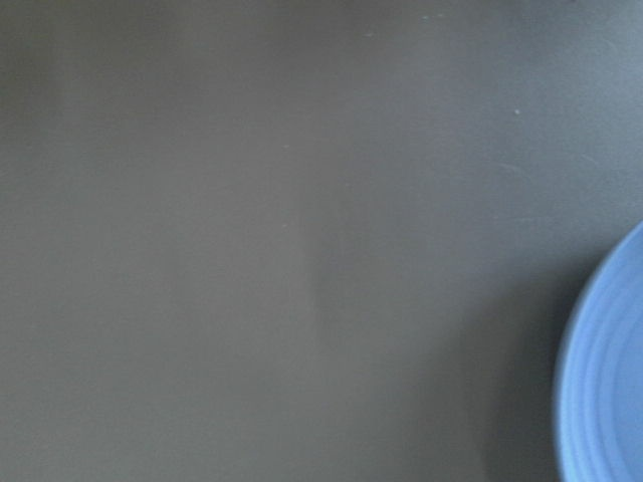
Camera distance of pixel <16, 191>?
221 mm
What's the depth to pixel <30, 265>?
217 mm
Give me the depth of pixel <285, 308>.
225 mm
